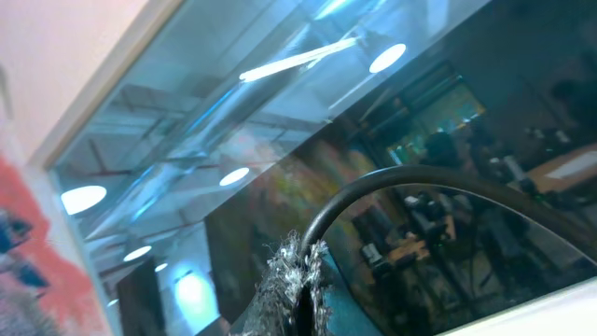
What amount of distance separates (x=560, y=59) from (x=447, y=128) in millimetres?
203

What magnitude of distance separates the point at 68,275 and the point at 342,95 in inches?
38.16

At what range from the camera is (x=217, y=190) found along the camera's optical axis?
0.82m

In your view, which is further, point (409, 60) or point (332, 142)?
point (332, 142)

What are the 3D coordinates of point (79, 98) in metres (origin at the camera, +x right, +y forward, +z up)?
(-0.619, 0.859, 0.195)

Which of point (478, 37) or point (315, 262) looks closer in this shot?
point (315, 262)

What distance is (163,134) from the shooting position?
87.8 cm

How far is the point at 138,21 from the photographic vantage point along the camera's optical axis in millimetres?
766

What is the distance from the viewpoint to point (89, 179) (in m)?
1.00

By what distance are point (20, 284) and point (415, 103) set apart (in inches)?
43.57

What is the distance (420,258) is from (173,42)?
78.7 centimetres

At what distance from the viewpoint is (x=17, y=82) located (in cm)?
94.6

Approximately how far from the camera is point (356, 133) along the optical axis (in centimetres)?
66.0

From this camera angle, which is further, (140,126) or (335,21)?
(140,126)

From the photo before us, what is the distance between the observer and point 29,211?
923mm

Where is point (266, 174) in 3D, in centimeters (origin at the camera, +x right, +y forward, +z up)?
(-7.3, 75.5, -1.8)

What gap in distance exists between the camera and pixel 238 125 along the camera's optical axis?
0.79m

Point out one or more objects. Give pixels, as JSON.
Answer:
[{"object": "thick lead", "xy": [421, 177]}]
